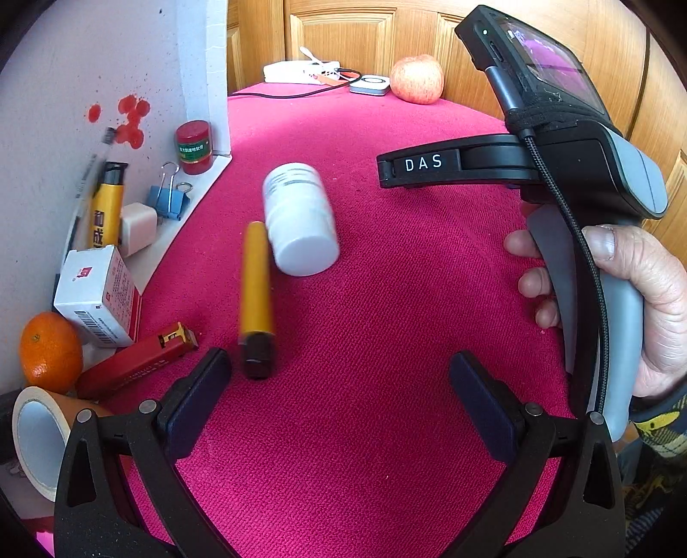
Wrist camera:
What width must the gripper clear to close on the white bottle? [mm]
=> 34 millimetres or so.
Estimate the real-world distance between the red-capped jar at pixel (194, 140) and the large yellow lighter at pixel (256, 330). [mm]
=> Around 163 millimetres, point to point.
